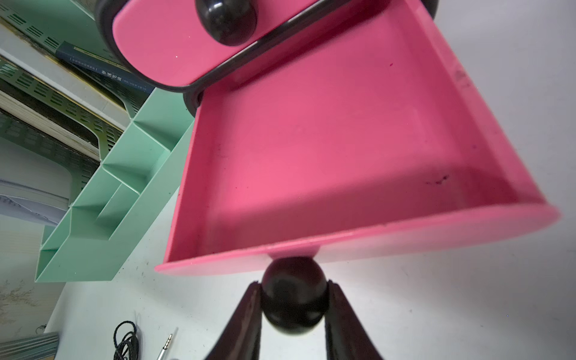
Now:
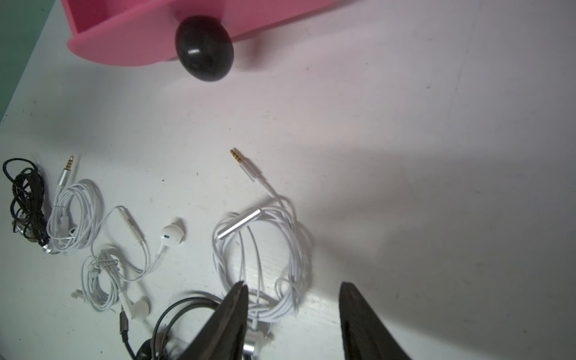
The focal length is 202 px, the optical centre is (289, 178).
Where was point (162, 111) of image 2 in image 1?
hidden
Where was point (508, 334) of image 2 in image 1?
out of view
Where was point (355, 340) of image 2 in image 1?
on the gripper
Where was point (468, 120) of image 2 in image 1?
out of view
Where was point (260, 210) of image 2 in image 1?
out of view
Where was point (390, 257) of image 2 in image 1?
out of view
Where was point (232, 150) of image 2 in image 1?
out of view
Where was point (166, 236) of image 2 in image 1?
out of view
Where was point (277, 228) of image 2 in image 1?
out of view
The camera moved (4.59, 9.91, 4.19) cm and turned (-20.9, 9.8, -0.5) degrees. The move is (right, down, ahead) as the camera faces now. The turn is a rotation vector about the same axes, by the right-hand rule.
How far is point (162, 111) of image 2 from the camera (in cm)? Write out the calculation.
In image 1: hidden, so can't triangulate
Depth by eye: about 18.0 cm
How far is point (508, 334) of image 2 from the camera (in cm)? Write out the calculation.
In image 1: out of view, so can't triangulate
Depth by eye: about 9.8 cm
